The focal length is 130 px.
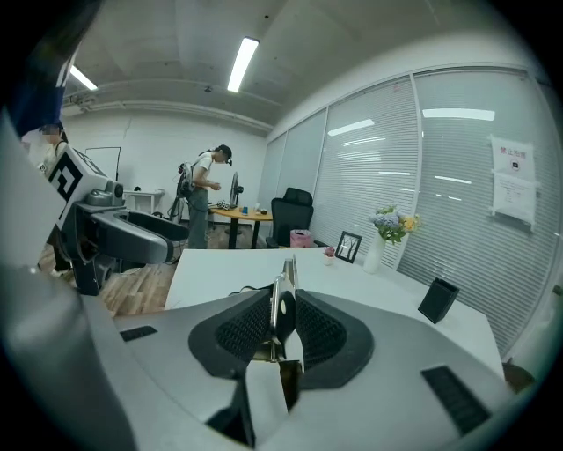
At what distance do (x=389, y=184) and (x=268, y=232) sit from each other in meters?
2.25

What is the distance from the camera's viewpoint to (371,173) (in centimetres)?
95.7

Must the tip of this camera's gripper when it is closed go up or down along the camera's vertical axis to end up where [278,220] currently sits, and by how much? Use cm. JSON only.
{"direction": "up", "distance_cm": 11.4}

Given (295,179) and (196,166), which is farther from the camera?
(295,179)

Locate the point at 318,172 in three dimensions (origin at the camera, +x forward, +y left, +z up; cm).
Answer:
(152.6, -44.1, 66.0)

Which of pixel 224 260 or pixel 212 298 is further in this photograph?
pixel 224 260

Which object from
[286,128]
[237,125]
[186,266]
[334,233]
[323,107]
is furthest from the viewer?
[237,125]

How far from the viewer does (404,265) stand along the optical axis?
2.338 ft

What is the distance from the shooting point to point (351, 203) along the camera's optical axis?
1.14 meters

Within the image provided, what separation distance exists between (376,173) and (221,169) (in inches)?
127.37

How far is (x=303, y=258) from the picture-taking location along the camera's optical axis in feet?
2.05

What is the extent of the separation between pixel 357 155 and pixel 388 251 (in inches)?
34.91

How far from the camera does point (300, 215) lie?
1.48 metres

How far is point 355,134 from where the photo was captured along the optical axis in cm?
106.3

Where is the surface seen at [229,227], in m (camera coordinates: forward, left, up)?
(3.304, 1.382, -0.033)

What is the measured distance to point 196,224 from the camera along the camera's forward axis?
141.4 cm

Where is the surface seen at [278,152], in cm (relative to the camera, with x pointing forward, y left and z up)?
(257.1, 8.9, 153.5)

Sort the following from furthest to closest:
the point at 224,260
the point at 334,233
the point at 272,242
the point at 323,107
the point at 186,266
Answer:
the point at 323,107, the point at 334,233, the point at 272,242, the point at 224,260, the point at 186,266

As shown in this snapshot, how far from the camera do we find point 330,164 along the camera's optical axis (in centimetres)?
136.8

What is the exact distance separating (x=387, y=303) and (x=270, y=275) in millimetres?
413

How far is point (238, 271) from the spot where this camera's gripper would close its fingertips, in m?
0.35

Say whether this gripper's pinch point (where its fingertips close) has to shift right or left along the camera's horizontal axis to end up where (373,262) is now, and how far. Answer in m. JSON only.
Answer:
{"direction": "right", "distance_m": 0.431}

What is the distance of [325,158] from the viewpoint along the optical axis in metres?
1.43

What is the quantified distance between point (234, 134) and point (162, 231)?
3.79 metres

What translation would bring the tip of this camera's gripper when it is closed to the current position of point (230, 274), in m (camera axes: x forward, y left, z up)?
(0.286, 0.160, -0.099)

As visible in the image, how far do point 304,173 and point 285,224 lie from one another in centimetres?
84.5

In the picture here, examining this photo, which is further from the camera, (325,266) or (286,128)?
(286,128)
